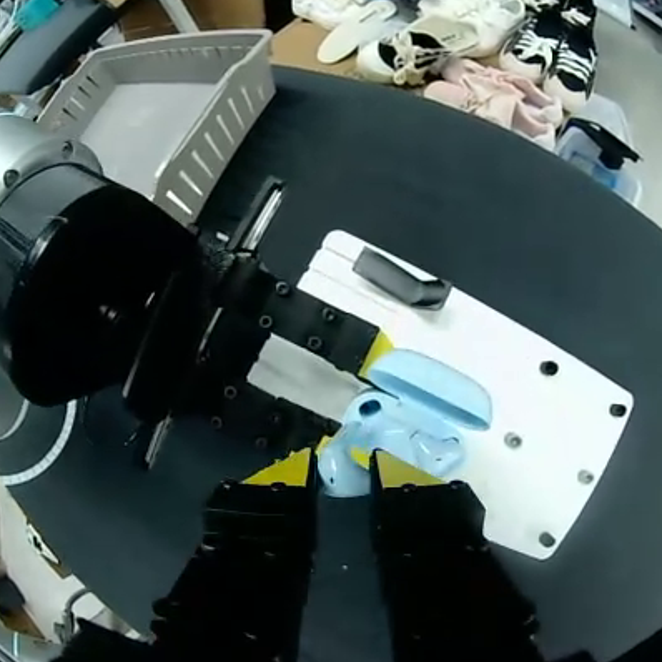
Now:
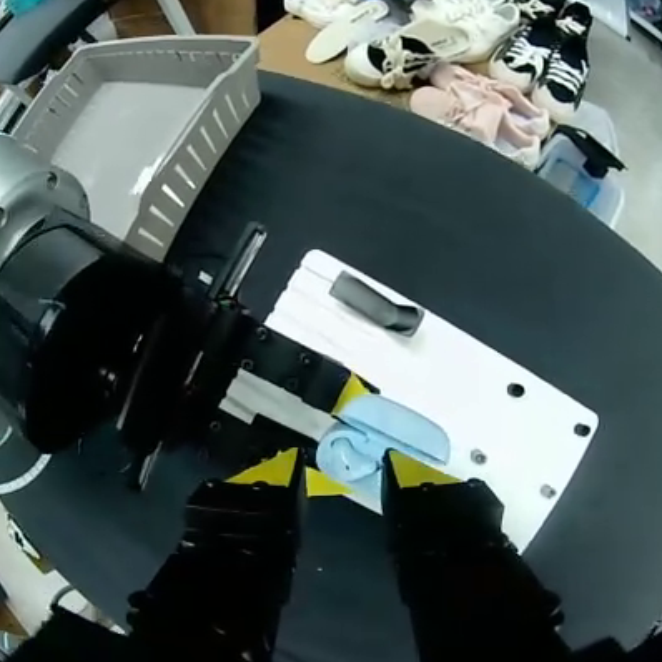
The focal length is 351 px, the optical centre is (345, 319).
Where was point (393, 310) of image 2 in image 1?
[418, 286]
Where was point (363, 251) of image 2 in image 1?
[385, 231]
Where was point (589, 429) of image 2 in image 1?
[625, 410]
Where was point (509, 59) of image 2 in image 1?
[518, 51]
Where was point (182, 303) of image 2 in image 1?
[197, 260]
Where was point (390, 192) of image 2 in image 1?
[409, 172]
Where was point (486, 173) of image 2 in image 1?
[504, 152]
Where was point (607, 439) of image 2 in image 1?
[642, 421]
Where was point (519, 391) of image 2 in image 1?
[553, 369]
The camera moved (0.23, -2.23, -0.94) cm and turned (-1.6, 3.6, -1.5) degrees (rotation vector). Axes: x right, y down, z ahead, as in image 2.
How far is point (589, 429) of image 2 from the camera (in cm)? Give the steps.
Match in image 1: (625, 410)
Lens distortion: too large to triangulate
Depth ≈ 23.8 cm
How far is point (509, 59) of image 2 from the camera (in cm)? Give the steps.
Match in image 1: (518, 51)
Lens distortion: too large to triangulate
Depth ≈ 51.3 cm
